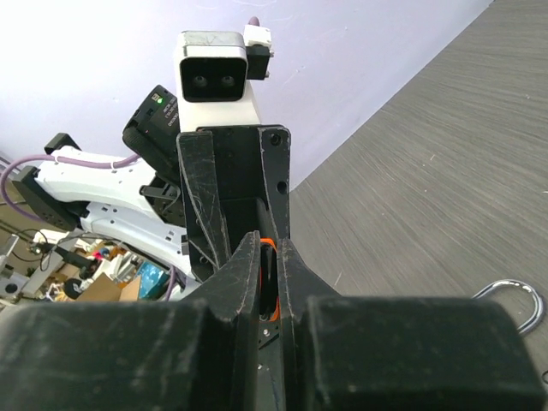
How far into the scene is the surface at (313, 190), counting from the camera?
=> 72.4cm
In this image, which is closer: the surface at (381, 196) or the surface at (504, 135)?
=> the surface at (504, 135)
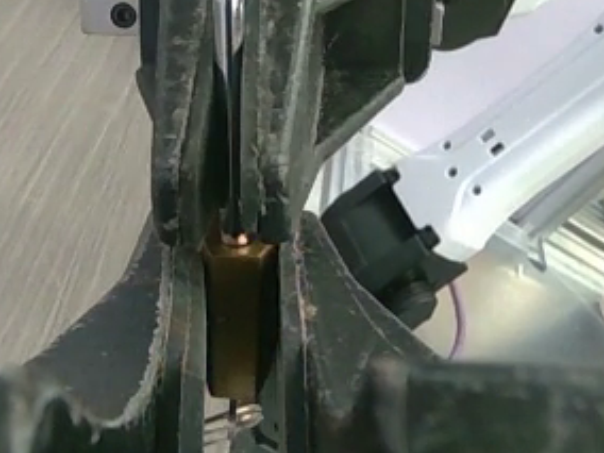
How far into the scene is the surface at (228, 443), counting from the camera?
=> 52.7cm
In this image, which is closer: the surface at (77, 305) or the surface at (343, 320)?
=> the surface at (343, 320)
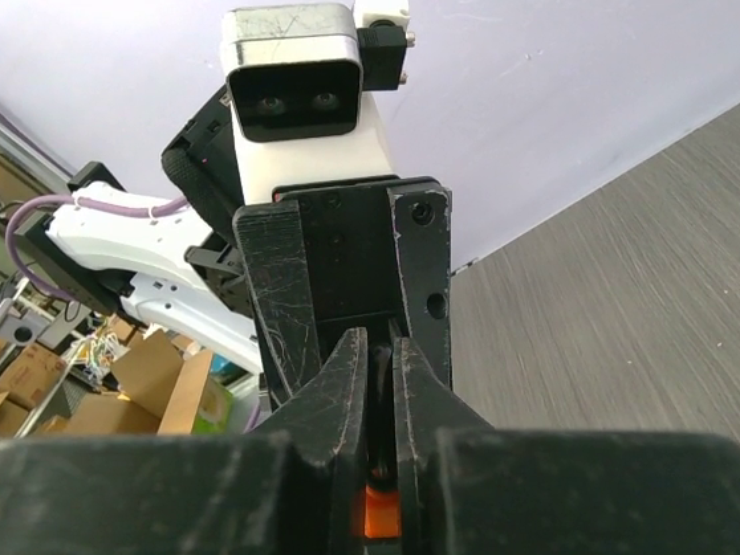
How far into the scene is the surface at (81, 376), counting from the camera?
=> 384.7cm
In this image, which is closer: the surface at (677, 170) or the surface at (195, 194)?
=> the surface at (195, 194)
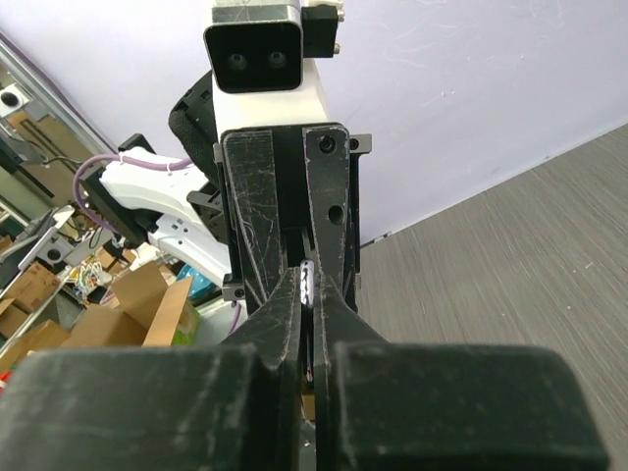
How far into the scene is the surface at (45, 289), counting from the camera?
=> 362.5cm
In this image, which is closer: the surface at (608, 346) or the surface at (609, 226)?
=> the surface at (608, 346)
